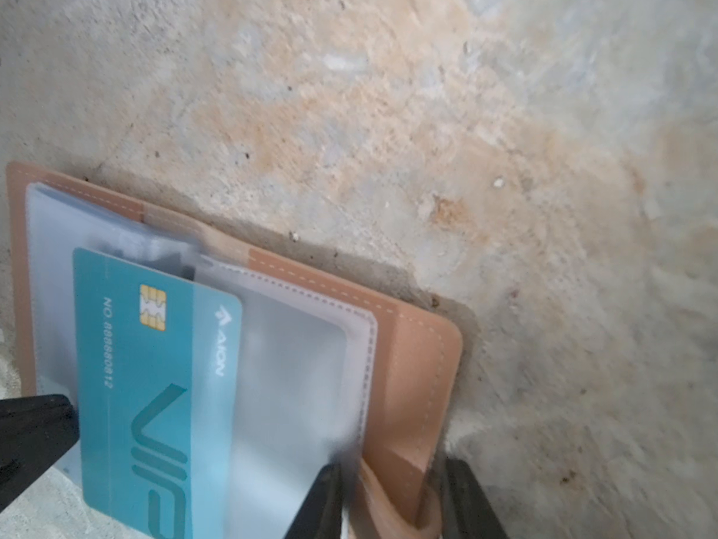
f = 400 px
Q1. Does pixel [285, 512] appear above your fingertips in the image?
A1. No.

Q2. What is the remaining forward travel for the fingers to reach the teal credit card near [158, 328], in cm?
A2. Around 3.2 cm.

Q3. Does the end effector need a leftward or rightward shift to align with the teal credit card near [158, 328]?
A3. Left.

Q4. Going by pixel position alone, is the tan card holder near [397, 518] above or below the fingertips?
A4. Below.

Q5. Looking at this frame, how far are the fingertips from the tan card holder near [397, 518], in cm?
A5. Around 0.9 cm.

